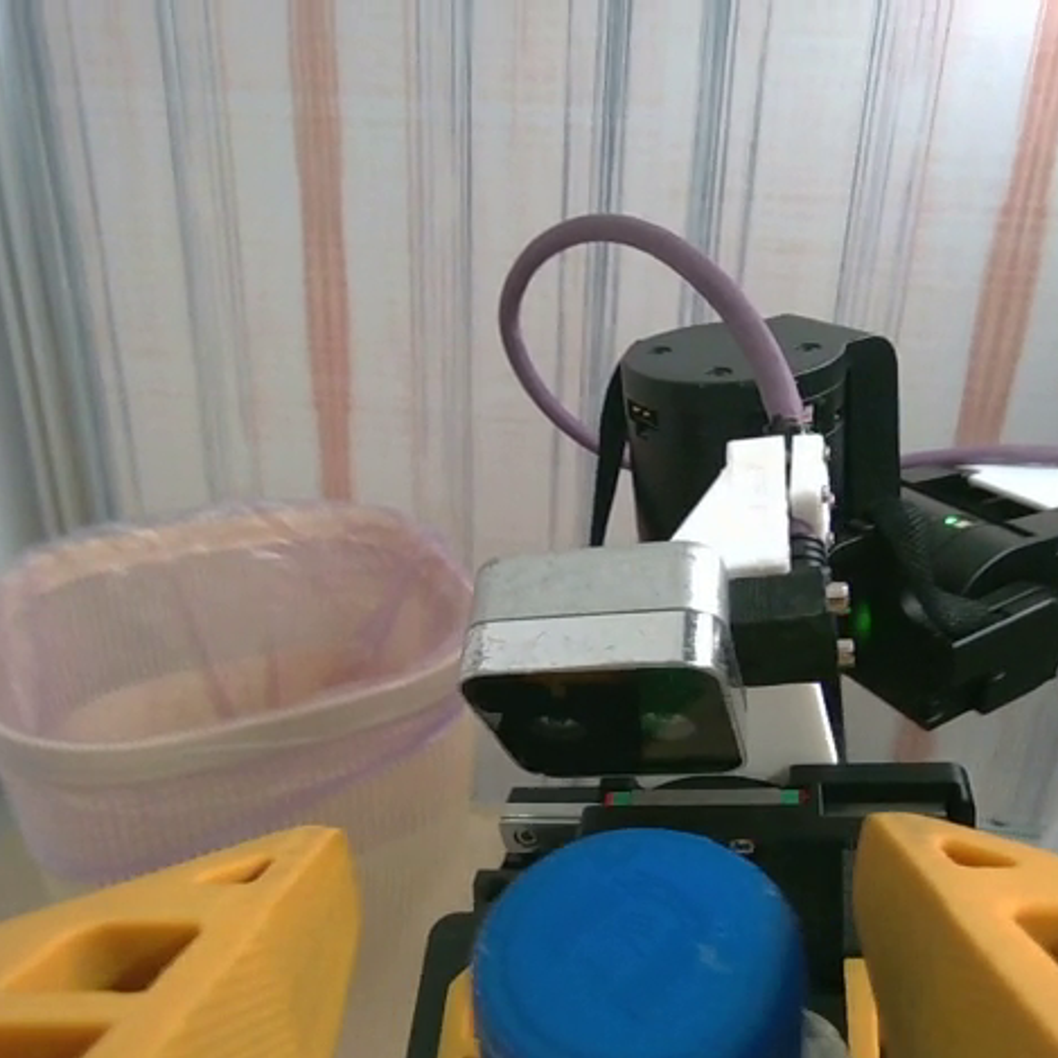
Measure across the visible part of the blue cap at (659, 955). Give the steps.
Real size: about 3.4 cm
Endpoints: (474, 955), (804, 955)
Size in the image = 804 - 474 = 330 px
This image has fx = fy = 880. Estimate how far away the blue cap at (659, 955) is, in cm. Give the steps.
Distance from the camera = focal length * real size / size in the image = 880 * 3.4 / 330 = 9.1 cm
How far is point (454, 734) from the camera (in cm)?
46.3
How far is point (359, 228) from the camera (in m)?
0.691
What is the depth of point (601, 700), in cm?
13.6
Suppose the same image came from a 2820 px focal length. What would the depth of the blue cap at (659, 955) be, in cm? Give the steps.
Distance from the camera = focal length * real size / size in the image = 2820 * 3.4 / 330 = 29.1 cm
